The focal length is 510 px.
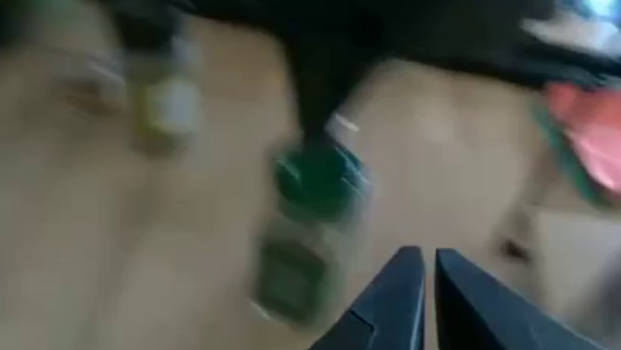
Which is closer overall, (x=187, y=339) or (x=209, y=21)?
(x=187, y=339)

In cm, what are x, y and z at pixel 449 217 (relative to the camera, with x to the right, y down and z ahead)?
(10.1, 3.1, 36.1)

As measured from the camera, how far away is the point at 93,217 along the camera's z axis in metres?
0.33

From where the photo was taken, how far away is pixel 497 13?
15.4 centimetres

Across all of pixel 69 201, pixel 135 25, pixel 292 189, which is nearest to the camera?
pixel 292 189

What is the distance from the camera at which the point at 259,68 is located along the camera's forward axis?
0.46m

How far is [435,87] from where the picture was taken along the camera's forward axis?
18.50 inches

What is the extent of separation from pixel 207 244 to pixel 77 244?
0.07 metres

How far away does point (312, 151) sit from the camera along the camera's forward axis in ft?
0.78

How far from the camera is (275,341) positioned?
0.29m

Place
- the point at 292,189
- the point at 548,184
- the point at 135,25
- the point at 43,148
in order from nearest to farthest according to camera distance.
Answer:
the point at 292,189, the point at 135,25, the point at 43,148, the point at 548,184

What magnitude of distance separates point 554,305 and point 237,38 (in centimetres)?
35.6

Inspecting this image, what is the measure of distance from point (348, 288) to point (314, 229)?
0.308 ft

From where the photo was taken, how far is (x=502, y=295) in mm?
77

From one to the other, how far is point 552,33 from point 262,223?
41.3 cm

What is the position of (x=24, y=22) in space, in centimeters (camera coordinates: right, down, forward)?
(-22.9, -12.3, 44.8)

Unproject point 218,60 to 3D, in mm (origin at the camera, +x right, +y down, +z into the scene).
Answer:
(-77, -99, 457)

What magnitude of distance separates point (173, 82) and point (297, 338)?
0.18 metres

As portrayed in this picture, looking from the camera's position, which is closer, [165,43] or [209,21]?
[165,43]

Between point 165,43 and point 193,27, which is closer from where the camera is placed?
point 165,43

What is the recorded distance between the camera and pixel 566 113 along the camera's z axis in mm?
439

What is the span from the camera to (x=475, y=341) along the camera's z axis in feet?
0.23

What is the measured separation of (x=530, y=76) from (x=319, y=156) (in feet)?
1.12
